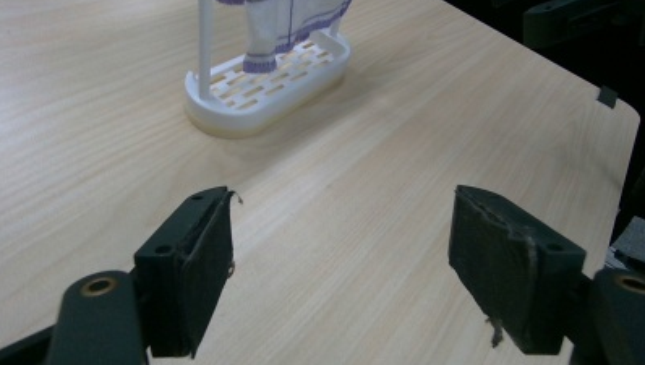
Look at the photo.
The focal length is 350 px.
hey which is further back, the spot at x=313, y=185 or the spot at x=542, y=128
spot at x=542, y=128

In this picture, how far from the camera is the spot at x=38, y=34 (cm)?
27.4

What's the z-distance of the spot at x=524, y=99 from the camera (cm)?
40.2

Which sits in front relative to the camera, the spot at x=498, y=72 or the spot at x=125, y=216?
spot at x=125, y=216

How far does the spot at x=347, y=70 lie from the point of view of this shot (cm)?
35.0

